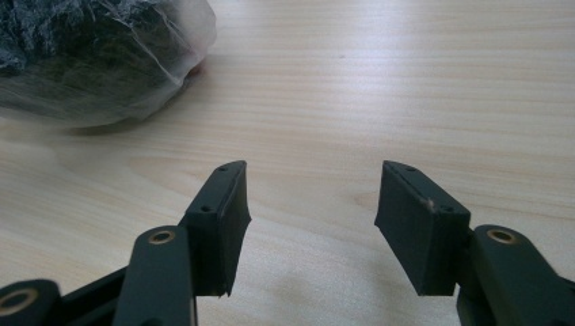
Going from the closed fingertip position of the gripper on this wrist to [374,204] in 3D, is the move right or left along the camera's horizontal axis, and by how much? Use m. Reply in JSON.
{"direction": "right", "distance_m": 0.033}

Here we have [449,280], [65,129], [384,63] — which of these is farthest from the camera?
[65,129]

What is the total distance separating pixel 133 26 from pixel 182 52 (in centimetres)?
3.4

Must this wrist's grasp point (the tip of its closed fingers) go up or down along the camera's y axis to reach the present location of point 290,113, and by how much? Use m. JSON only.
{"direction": "up", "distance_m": 0.039}

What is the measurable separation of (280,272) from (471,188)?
0.316 feet

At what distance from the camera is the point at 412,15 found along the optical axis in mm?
232

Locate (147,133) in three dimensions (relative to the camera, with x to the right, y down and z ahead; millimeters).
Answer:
(-98, -21, 206)

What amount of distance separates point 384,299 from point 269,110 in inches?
5.09

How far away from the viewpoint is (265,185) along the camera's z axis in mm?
160

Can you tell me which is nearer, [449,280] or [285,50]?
[449,280]

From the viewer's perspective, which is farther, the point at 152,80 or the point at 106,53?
the point at 152,80

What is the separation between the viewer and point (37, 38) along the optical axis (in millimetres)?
139

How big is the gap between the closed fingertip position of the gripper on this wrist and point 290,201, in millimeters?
41

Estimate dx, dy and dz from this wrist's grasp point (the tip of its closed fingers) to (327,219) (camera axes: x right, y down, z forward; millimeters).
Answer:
(10, 20, 29)

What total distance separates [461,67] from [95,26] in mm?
211

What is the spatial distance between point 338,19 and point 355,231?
193mm

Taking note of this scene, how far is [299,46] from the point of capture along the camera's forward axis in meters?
0.235

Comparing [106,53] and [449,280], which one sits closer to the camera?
[449,280]

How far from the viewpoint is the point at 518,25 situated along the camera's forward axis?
0.657 feet

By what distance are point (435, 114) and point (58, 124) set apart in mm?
228

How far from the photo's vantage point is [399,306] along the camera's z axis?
0.113 metres

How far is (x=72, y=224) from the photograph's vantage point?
169 mm

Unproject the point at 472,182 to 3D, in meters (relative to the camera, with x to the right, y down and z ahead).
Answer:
(0.088, 0.009, 0.138)

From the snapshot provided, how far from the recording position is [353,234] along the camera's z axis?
134 mm

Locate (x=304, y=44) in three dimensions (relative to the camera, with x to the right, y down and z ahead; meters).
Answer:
(0.014, -0.096, 0.237)

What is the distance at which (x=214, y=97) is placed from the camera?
0.217m

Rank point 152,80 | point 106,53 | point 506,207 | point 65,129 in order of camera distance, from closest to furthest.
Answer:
point 506,207, point 106,53, point 152,80, point 65,129
